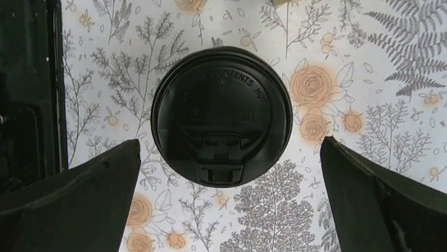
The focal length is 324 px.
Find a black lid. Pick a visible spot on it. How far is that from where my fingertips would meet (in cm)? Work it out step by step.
Where the fingertips would meet: pixel (230, 147), depth: about 14.9 cm
Black lid: pixel (221, 115), depth: about 18.9 cm
Forward = object depth - fingertip depth = 18.9 - 14.9 = 4.0 cm
Right of the fingertips: about -0.6 cm
Down from the fingertips: about -1.3 cm
Total distance = sqrt(forward^2 + right^2 + down^2) = sqrt(4.0^2 + (-0.6)^2 + (-1.3)^2) = 4.2 cm
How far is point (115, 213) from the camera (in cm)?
11.9
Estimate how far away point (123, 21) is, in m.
0.292
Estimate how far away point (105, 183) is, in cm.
11.0
